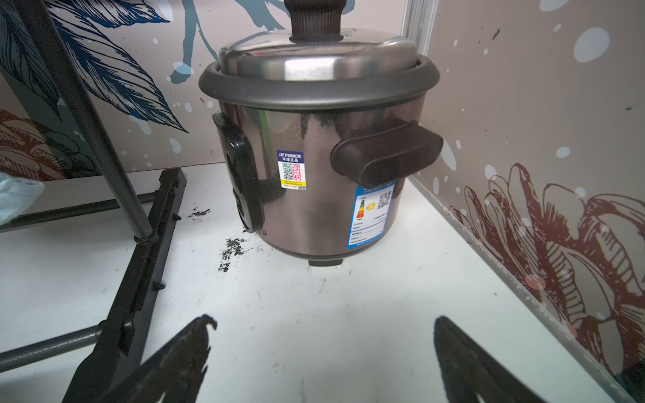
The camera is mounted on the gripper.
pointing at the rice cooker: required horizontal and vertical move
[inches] 0.1in to the left; 3.2in up.
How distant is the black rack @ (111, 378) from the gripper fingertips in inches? Around 6.4in.
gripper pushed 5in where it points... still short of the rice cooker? No.
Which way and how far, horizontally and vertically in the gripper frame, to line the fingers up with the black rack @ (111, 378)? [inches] 5.6in to the left; 3.2in down.
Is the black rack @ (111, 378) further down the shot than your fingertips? Yes.
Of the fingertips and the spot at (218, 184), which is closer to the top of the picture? The spot at (218, 184).
